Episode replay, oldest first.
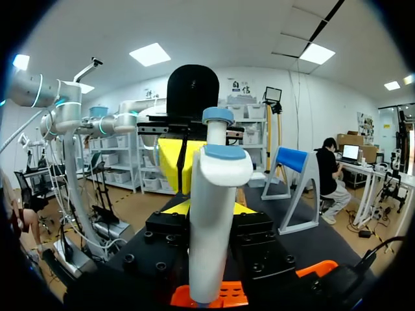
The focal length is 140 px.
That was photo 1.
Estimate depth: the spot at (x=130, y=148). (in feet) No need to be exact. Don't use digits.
Eight feet.
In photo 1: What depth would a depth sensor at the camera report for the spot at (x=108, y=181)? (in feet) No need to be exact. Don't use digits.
Nine feet.
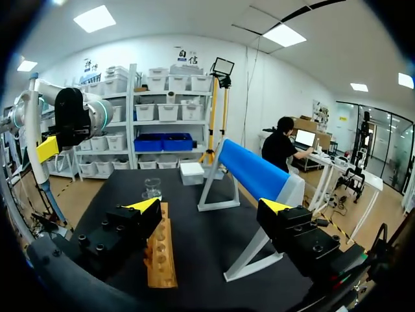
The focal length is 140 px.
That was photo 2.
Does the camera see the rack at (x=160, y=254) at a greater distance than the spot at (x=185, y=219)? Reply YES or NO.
NO.
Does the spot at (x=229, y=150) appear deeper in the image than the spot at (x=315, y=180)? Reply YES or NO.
NO.
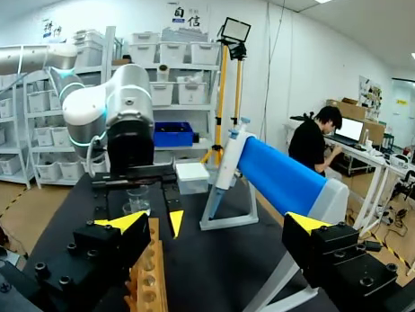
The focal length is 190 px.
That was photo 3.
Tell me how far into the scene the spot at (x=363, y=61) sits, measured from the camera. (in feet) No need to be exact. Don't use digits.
Nine feet.
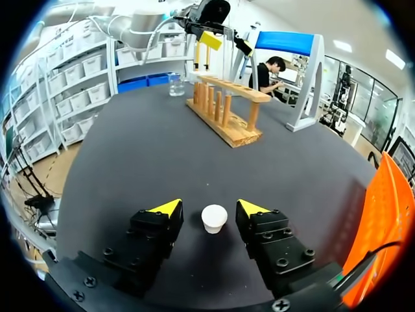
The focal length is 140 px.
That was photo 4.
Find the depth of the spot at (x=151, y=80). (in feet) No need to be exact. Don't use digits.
Five feet.
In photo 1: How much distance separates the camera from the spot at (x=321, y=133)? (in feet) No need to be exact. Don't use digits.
Eight feet.
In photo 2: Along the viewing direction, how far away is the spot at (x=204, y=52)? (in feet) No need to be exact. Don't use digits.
Seven feet.
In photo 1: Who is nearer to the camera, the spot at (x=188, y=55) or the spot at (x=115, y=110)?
The spot at (x=188, y=55).
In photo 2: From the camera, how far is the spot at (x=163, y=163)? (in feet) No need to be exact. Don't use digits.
Seven feet.
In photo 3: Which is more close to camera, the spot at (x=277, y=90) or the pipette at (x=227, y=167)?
The pipette at (x=227, y=167).
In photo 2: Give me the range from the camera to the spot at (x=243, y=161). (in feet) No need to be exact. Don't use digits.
One foot.
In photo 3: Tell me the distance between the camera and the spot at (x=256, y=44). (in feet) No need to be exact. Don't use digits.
Seven feet.
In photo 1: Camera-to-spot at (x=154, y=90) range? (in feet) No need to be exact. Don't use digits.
Nine feet.
